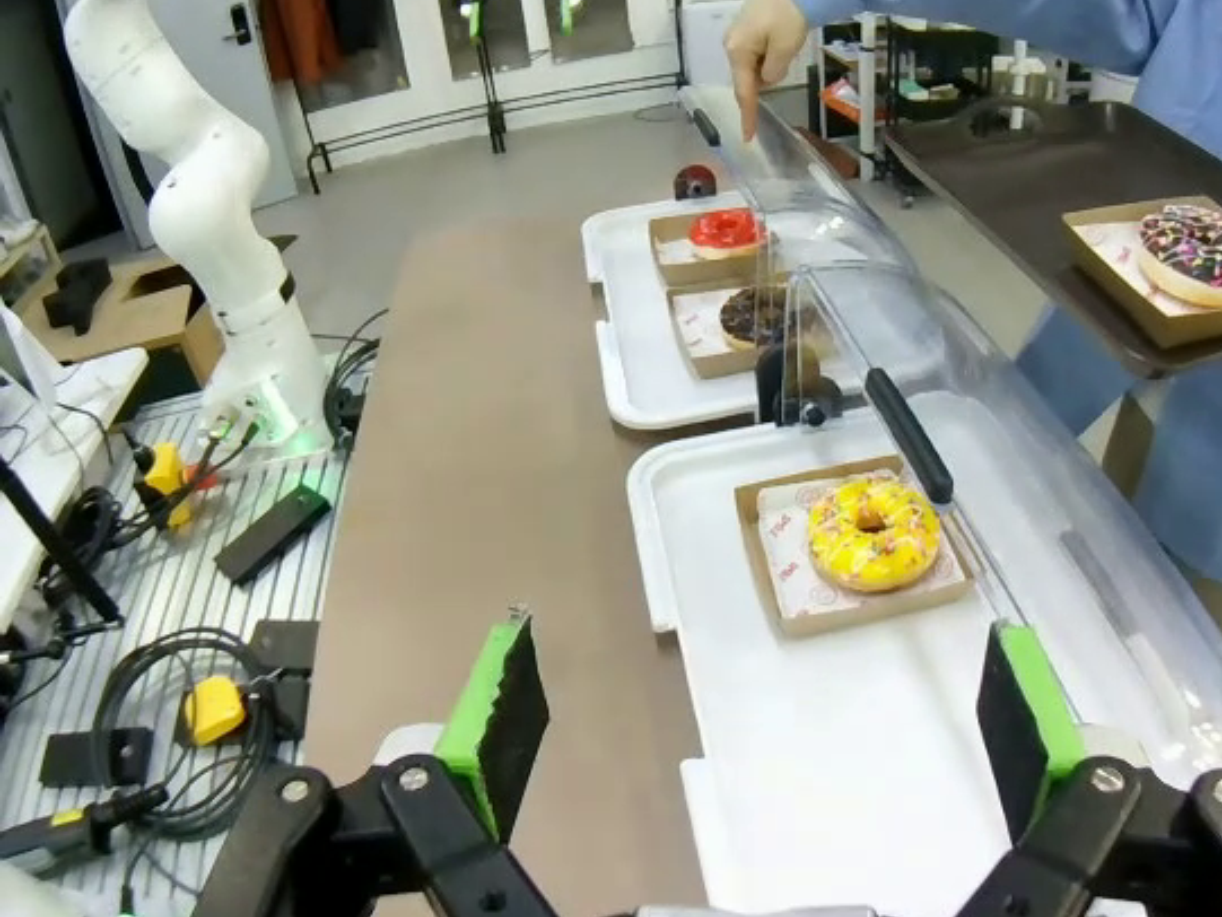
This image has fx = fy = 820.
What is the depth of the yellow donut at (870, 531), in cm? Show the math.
Real size ≈ 9.2 cm
Opposite edges: (809, 545), (938, 523)
Size in the image = sqrt((938 - 809)^2 + (545 - 523)^2) = 131 px
Depth = focal length * real size / size in the image = 820 * 9.2 / 131 = 57.6 cm
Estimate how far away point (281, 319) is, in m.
0.90
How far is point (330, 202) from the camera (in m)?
3.59
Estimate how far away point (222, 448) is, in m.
0.89
